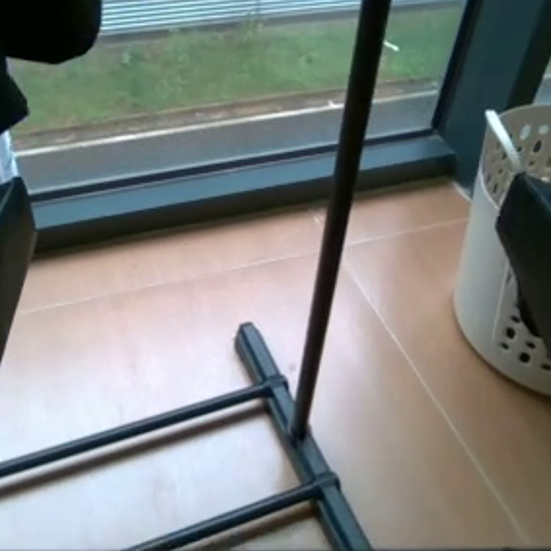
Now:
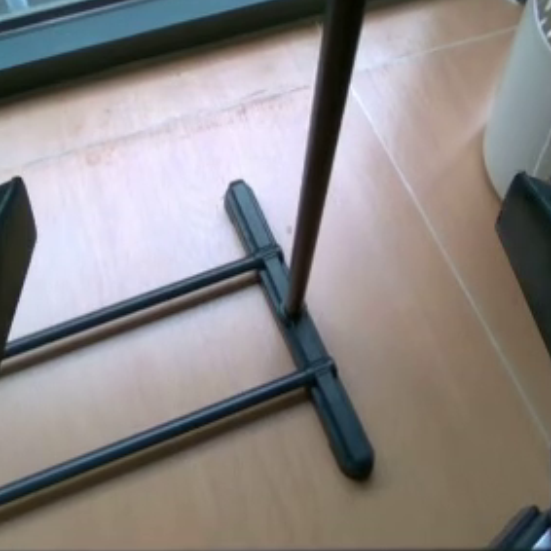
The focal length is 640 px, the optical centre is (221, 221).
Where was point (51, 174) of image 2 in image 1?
[82, 315]
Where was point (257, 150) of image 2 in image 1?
[262, 303]
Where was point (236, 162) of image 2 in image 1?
[244, 311]
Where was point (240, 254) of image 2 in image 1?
[249, 383]
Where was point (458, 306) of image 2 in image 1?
[445, 436]
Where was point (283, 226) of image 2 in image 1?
[286, 364]
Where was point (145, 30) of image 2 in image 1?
[168, 203]
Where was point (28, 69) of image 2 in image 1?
[68, 229]
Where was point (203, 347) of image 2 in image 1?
[216, 466]
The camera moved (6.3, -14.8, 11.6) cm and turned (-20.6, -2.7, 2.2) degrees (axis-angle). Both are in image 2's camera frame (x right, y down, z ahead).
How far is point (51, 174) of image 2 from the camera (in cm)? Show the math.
Same point in image 1: (82, 315)
Lens distortion: small
Corrected for the turn = (82, 315) rotated by (20.6, 2.7, -2.2) degrees = (111, 87)
Parallax in y = 87 - 174 = -87 px
Pixels from centre = 87 - 221 = -134 px
Depth = (focal length × move down - pixels from centre × move ahead) / parallax = (640 × (-14.8) - (-134) × 11.6) / (-87) = (-9472 - (-1554.4)) / (-87) = -7917.6 / (-87) = 91.0 cm
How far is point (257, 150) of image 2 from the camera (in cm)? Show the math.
Same point in image 1: (262, 303)
Lens distortion: small
Corrected for the turn = (262, 303) rotated by (20.6, 2.7, -2.2) degrees = (292, 67)
Parallax in y = 67 - 150 = -83 px
Pixels from centre = 67 - 221 = -154 px
Depth = (focal length × move down - pixels from centre × move ahead) / parallax = (640 × (-14.8) - (-154) × 11.6) / (-83) = (-9472 - (-1786.4)) / (-83) = -7685.6 / (-83) = 92.6 cm
